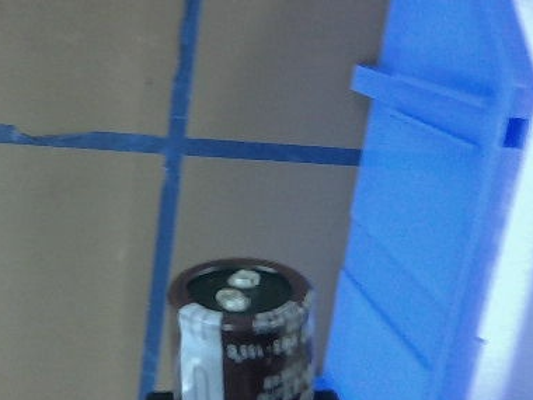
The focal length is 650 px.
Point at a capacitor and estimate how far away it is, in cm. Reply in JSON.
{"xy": [241, 310], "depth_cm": 13.4}
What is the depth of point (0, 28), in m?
0.311
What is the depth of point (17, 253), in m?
0.346
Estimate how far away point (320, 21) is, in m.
0.333
